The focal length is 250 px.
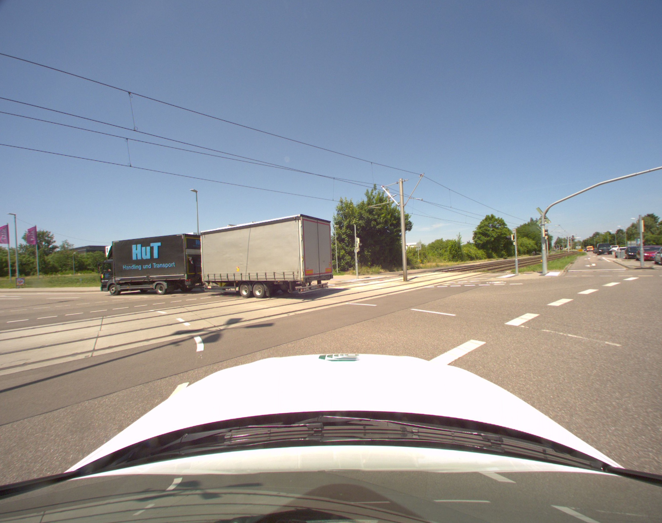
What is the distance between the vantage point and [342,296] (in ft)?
38.0

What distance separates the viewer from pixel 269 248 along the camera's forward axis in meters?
11.7

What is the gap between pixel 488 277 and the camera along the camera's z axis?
54.9 ft

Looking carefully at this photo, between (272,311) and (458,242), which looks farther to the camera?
(458,242)

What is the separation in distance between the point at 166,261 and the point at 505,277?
21503 millimetres

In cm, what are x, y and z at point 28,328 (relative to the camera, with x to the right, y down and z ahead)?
(-980, 215, 790)

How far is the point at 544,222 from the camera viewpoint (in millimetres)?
17604

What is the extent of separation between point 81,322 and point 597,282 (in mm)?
20607

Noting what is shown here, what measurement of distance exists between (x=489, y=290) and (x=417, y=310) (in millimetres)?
5191

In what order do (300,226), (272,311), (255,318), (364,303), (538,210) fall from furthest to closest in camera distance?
(538,210), (300,226), (364,303), (272,311), (255,318)

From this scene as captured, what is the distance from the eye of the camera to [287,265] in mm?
11206

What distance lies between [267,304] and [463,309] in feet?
23.6

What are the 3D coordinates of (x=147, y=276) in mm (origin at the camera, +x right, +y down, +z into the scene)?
(-12285, 1088, 16151)

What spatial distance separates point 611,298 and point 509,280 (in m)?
6.72

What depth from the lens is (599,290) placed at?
8.85 meters

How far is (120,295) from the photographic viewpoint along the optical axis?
17002 mm

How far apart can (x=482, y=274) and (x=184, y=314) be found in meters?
20.6

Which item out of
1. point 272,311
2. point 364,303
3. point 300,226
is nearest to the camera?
point 272,311

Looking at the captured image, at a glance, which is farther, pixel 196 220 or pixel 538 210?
pixel 196 220

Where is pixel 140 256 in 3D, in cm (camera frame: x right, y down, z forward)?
(-1280, -27, 1620)

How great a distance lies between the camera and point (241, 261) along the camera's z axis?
502 inches

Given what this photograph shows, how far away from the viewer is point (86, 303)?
13.4 metres

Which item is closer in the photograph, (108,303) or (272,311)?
(272,311)
